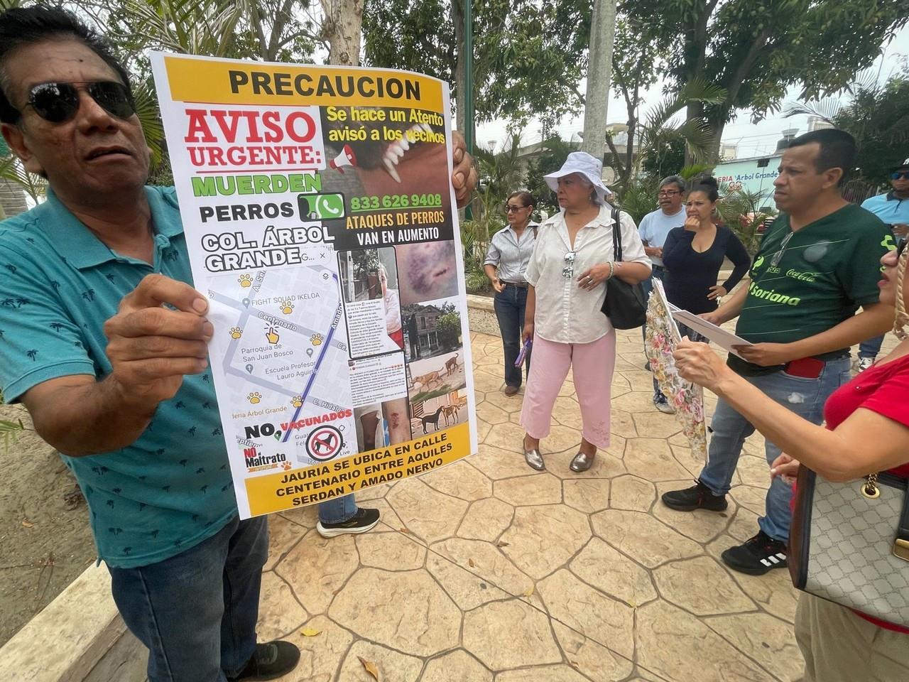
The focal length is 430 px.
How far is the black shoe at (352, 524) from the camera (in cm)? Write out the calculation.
Edge pixels: (316, 529), (380, 515)
True size parallel to the image plane ≈ 38.0 cm
Size in the image = √((380 − 316)² + (529 − 515)²) = 66 px
Depth = focal length × true size ÷ size in the image = 430 × 38.0 ÷ 66 = 247.6 cm
